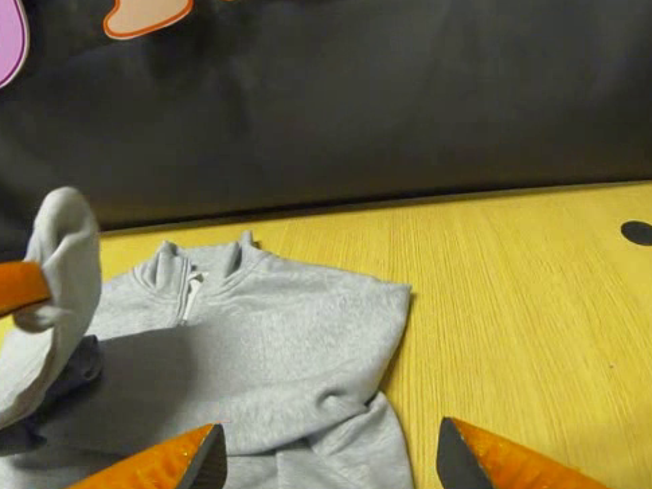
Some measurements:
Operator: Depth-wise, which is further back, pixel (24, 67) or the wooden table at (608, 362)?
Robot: pixel (24, 67)
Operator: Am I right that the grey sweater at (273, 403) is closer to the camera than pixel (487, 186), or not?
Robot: yes
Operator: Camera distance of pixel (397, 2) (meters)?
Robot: approx. 0.45 m
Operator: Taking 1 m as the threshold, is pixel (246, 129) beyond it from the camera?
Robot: no
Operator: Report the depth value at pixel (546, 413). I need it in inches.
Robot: approx. 11 in
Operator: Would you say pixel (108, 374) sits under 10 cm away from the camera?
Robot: no
